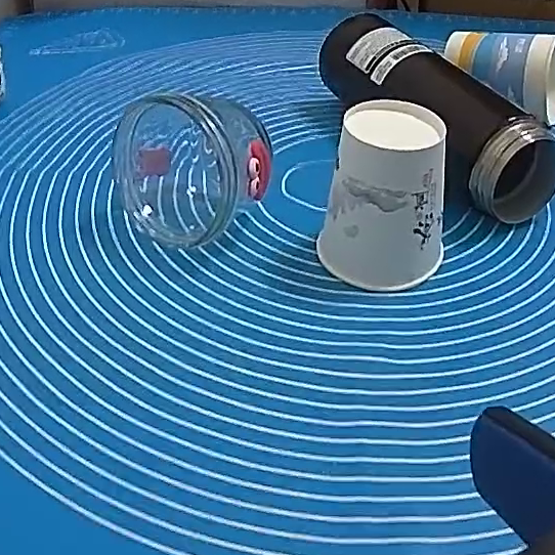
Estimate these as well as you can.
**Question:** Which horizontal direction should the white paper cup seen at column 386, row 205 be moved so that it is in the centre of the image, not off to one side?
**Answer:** left

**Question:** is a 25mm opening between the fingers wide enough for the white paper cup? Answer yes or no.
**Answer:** no

